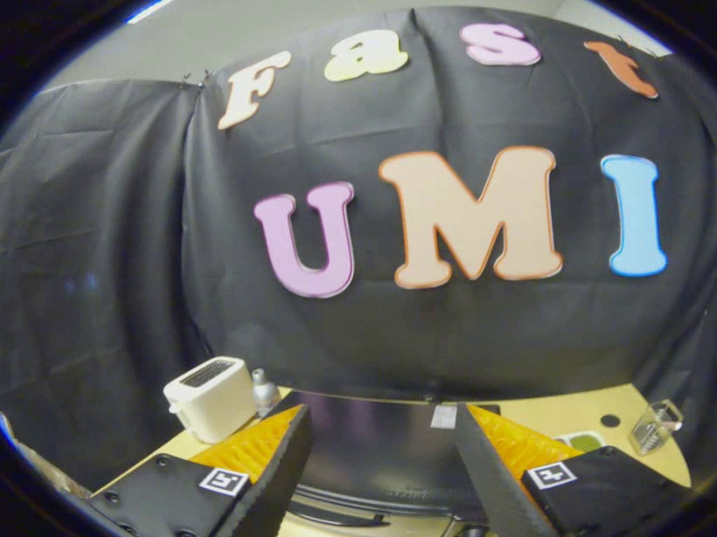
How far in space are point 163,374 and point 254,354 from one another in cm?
36.9

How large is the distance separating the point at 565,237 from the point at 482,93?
1.344 ft

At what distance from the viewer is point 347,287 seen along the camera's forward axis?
2.204 feet

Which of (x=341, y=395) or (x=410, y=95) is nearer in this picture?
(x=410, y=95)

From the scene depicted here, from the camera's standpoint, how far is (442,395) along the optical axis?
0.625 metres

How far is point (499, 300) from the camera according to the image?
1.778 feet

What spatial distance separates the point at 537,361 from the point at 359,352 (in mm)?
435

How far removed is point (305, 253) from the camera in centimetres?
71.2

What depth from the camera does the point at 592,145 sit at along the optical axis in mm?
412

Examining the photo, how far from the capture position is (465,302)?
1.869 ft

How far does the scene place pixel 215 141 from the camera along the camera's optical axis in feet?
2.583

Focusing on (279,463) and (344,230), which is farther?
(344,230)

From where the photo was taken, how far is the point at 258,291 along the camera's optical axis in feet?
2.607

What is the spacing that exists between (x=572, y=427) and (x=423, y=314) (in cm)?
45.1

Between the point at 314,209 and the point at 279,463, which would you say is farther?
the point at 314,209

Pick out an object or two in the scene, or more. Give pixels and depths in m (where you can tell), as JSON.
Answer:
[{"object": "dark handle", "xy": [337, 518]}, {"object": "white slot toaster", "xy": [210, 398], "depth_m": 0.477}, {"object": "clear glass", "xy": [656, 426]}, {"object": "toaster oven", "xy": [387, 468]}, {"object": "small bottle", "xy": [263, 391], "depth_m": 0.515}, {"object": "knob", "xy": [468, 536]}]

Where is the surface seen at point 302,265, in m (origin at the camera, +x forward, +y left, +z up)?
(0.719, 0.141, 0.009)

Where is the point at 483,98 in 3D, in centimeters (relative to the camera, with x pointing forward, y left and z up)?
(48.5, -26.1, 44.9)
